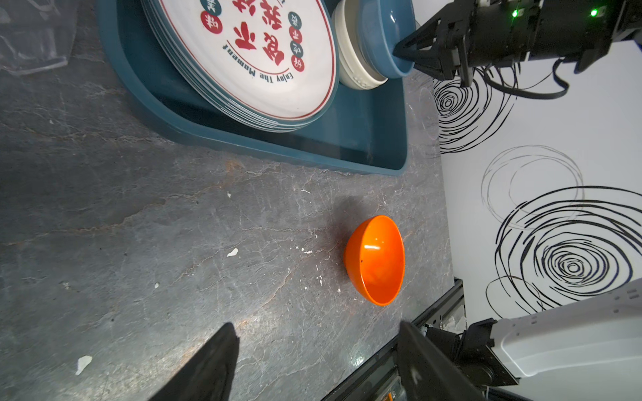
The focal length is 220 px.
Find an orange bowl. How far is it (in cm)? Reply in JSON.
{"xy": [375, 254], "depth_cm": 35.0}
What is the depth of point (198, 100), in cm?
21.1
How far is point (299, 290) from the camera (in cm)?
27.5
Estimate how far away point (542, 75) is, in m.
0.556
